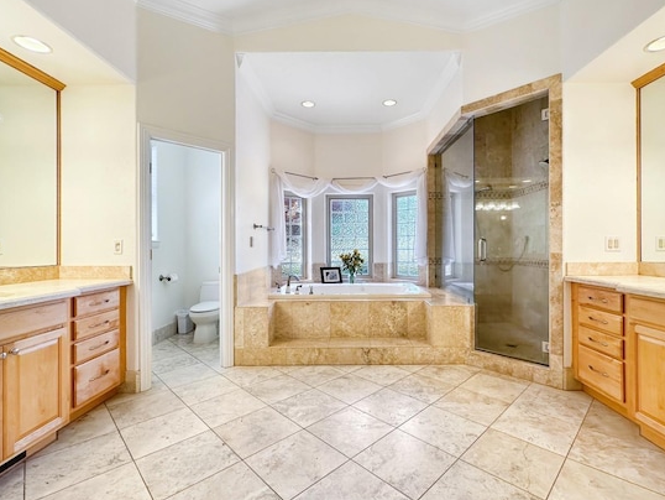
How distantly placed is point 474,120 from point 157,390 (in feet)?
11.5

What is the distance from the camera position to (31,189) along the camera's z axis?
2.27m

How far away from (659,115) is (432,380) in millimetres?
2516

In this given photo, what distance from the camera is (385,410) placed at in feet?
6.67

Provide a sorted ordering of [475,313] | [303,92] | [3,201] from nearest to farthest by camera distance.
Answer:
[3,201] → [475,313] → [303,92]

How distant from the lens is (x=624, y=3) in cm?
166

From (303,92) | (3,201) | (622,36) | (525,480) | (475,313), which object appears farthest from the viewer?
(303,92)

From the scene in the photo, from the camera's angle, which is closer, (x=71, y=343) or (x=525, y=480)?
(x=525, y=480)

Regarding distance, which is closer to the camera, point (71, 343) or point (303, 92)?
point (71, 343)

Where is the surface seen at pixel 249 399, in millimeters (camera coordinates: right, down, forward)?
(-579, 1053, 2261)

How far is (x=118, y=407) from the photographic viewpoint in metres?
2.21

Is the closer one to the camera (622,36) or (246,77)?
(622,36)

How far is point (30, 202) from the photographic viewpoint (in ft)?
7.42

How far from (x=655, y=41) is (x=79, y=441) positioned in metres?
4.05

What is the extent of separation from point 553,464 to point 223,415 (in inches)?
73.9

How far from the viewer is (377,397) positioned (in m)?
2.20

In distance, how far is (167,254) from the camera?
149 inches

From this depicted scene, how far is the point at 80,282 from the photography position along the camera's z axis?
220cm

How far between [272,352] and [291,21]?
9.59 feet

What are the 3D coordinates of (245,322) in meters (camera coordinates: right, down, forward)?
(-0.76, 0.64, 2.84)

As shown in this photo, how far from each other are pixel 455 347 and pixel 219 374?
207 centimetres

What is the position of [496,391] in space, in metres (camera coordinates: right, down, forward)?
(1.22, 1.04, 2.23)

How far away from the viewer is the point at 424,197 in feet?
12.7
